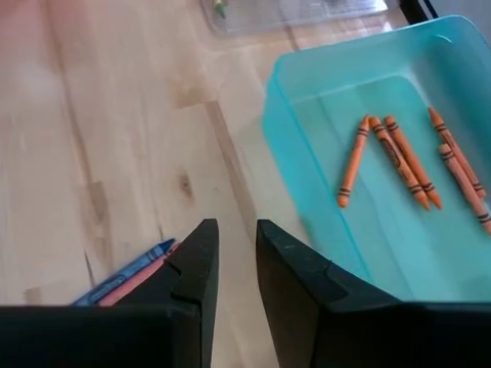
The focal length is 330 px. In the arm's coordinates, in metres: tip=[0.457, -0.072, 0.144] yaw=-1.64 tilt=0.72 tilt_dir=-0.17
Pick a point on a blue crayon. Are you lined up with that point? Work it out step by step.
Blue crayon: at (126, 272)
Going straight down, the gripper lands at: (207, 276)
Gap right in the picture ≈ -0.058 m
Gap up in the picture ≈ 0.002 m
Picture right, in the arm's axes = (cos(yaw), sin(yaw)) = (cos(-1.64), sin(-1.64)) = (-0.069, -0.998)
Picture up, in the arm's axes = (-sin(yaw), cos(yaw)) = (0.998, -0.069)
Move = gap right * picture right + gap up * picture up = -0.058 * (-0.069, -0.998) + 0.002 * (0.998, -0.069) = (0.006, 0.058) m
Goal = tip + move = (0.457, -0.072) + (0.006, 0.058) = (0.463, -0.014) m
Distance to move = sqrt(0.006^2 + 0.058^2) = 0.058 m
Lined up (within 0.02 m)? 0.058 >= 0.02, so no
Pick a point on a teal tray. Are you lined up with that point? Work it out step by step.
Teal tray: at (426, 255)
Going straight down, the gripper lands at: (207, 276)
Gap right in the picture ≈ 0.180 m
Gap up in the picture ≈ 0.019 m
Picture right, in the arm's axes = (cos(yaw), sin(yaw)) = (cos(-1.64), sin(-1.64)) = (-0.069, -0.998)
Picture up, in the arm's axes = (-sin(yaw), cos(yaw)) = (0.998, -0.069)
Move = gap right * picture right + gap up * picture up = 0.180 * (-0.069, -0.998) + 0.019 * (0.998, -0.069) = (0.007, -0.181) m
Goal = tip + move = (0.457, -0.072) + (0.007, -0.181) = (0.464, -0.253) m
Distance to move = sqrt(0.007^2 + (-0.181)^2) = 0.181 m
Lined up (within 0.02 m)? 0.181 >= 0.02, so no
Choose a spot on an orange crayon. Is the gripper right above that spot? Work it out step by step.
Orange crayon: at (390, 147)
Going straight down, the gripper lands at: (207, 276)
Gap right in the picture ≈ 0.159 m
Gap up in the picture ≈ 0.110 m
Picture right, in the arm's axes = (cos(yaw), sin(yaw)) = (cos(-1.64), sin(-1.64)) = (-0.069, -0.998)
Picture up, in the arm's axes = (-sin(yaw), cos(yaw)) = (0.998, -0.069)
Move = gap right * picture right + gap up * picture up = 0.159 * (-0.069, -0.998) + 0.110 * (0.998, -0.069) = (0.099, -0.166) m
Goal = tip + move = (0.457, -0.072) + (0.099, -0.166) = (0.556, -0.238) m
Distance to move = sqrt(0.099^2 + (-0.166)^2) = 0.193 m
Lined up (within 0.02 m)? 0.193 >= 0.02, so no
